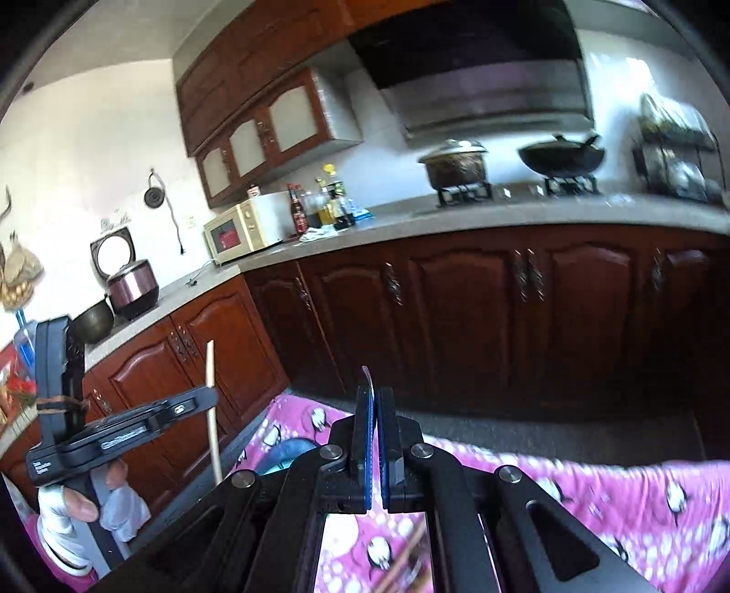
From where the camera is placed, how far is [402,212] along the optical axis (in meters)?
1.073

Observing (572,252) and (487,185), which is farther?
(487,185)

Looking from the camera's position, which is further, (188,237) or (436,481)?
(188,237)

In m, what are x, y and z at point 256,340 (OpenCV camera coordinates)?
(-0.557, 0.081, 1.333)

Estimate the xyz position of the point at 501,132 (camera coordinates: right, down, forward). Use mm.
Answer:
(571, -820, 895)

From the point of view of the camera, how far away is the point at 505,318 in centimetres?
77.7

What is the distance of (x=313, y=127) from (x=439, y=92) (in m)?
0.566

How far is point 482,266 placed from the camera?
2.419 feet

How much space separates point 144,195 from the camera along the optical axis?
1132 millimetres

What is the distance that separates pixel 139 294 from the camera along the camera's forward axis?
34.62 inches

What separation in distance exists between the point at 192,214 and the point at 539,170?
186.6 centimetres

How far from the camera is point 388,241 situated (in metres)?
0.837

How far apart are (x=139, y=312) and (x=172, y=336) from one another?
0.198 m

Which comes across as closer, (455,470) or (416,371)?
(455,470)

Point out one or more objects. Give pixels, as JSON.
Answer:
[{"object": "spoon", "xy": [367, 381]}]

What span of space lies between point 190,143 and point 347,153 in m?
1.079

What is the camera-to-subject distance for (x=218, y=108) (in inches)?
41.74

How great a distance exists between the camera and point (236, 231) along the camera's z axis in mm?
1371
